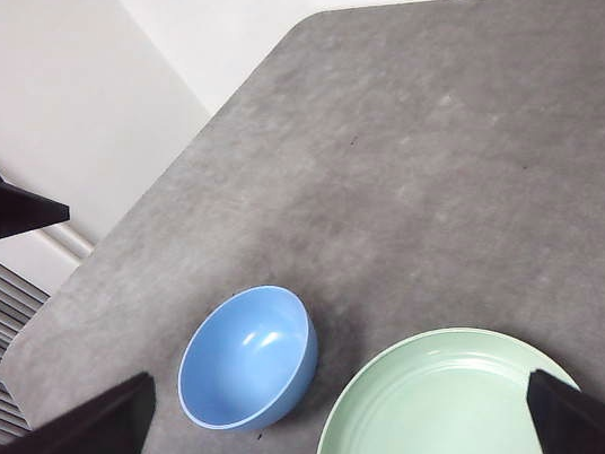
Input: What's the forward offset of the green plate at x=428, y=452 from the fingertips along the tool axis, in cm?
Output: Still 19.1 cm.
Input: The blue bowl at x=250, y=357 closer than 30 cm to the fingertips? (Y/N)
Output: N
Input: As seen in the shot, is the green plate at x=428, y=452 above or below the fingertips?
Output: In the shot, the green plate at x=428, y=452 is below the fingertips.
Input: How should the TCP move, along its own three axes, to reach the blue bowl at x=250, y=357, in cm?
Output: The fingertips will meet the blue bowl at x=250, y=357 after a gripper-frame move of 8.9 cm to the left, 19.3 cm down and 32.9 cm forward.
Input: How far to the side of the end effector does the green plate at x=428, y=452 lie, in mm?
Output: Roughly 63 mm to the right for the green plate at x=428, y=452.
